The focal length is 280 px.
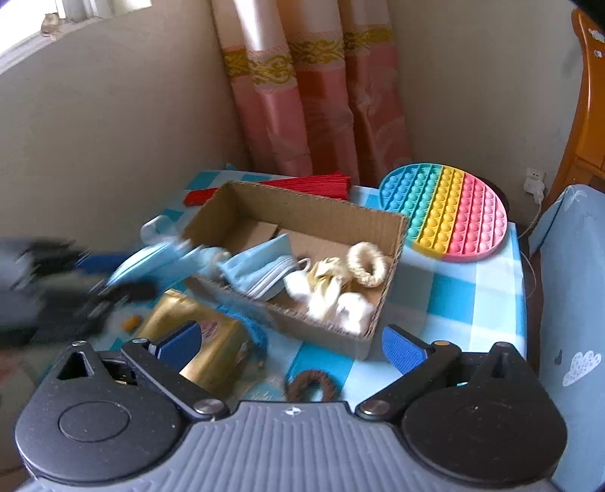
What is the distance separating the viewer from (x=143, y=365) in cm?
7.0

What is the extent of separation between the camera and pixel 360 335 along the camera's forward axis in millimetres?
203

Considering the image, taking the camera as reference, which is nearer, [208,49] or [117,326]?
[117,326]

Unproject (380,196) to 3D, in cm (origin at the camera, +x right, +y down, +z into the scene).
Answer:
(12.2, -8.9, 37.6)

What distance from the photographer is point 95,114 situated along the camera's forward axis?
0.287m

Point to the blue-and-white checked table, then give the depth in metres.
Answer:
[472,302], 0.266 metres

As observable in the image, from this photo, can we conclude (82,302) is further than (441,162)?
No

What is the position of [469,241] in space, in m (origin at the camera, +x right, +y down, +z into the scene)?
(0.222, -0.023, 0.306)

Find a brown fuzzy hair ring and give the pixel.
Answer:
(311, 385)

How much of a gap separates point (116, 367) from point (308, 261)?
0.792 ft

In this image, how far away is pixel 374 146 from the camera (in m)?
0.670

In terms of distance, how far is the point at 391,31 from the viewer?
0.616 meters

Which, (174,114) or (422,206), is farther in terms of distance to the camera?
(174,114)

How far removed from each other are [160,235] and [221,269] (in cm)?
20.8

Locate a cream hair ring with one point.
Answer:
[366, 262]

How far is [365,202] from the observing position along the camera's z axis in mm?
393

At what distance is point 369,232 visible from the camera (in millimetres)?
300

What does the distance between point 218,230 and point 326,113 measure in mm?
334

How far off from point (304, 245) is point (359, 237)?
6.9 centimetres

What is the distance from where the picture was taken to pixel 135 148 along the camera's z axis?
376 mm
